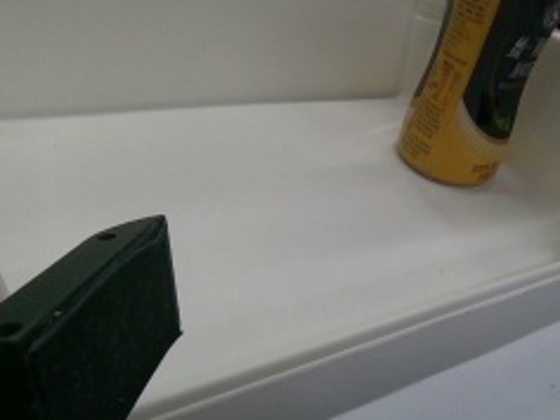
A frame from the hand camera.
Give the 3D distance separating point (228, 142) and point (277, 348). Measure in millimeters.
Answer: 134
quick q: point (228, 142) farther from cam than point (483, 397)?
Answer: yep
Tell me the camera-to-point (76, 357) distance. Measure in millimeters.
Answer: 71
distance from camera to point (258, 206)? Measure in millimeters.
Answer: 244
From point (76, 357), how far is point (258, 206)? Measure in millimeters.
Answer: 176
